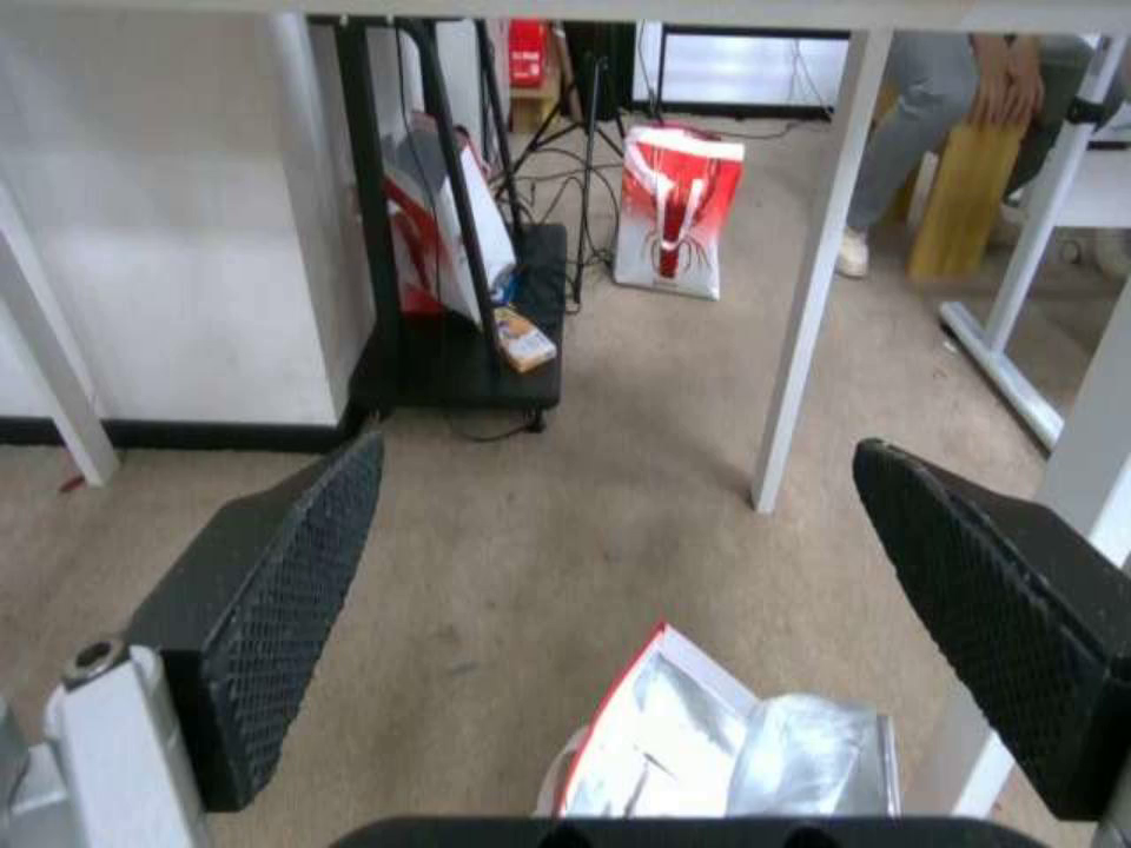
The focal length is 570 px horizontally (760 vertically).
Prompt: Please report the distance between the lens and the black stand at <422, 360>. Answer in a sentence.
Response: It's 1.17m away.

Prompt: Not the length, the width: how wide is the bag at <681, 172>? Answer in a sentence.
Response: It's about 0.27m across.

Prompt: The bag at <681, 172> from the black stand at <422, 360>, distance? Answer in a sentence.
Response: I'd say 0.73m.

